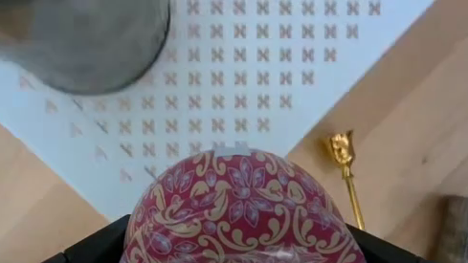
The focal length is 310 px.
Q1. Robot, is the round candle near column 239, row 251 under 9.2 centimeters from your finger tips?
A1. yes

